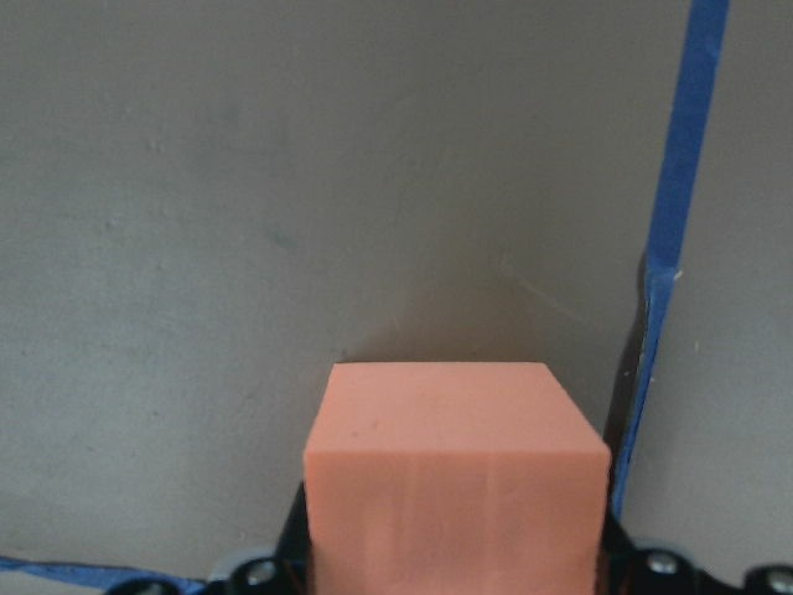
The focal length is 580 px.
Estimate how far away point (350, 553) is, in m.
0.114
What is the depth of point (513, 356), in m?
0.169
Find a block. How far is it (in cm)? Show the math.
Pixel: (459, 476)
Opposite edges: (305, 479), (606, 479)
Size in the image = 606 − 305 = 301 px
Physical size ≈ 5.9 cm
Depth = focal length × physical size / size in the image = 580 × 5.9 / 301 = 11.4 cm
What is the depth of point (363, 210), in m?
0.162
